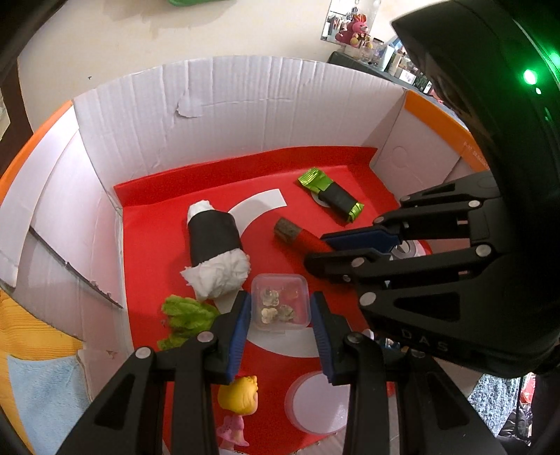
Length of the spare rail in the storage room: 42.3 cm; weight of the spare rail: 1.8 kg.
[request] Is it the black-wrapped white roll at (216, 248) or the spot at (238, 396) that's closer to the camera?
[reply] spot at (238, 396)
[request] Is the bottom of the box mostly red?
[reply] Yes, the bottom of the box is mostly red.
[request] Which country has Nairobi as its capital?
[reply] Kenya
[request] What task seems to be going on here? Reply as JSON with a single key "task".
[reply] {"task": "using a black gripper to pick up or place a small clear container in a box of assorted small items"}
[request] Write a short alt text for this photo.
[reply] A black gripper reaches into a box with a red bottom that holds an assortment of small objects.
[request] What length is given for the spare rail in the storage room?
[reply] The spare rail's length is given as 42.3 cm.
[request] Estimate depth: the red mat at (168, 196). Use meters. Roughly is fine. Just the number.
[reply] 0.15
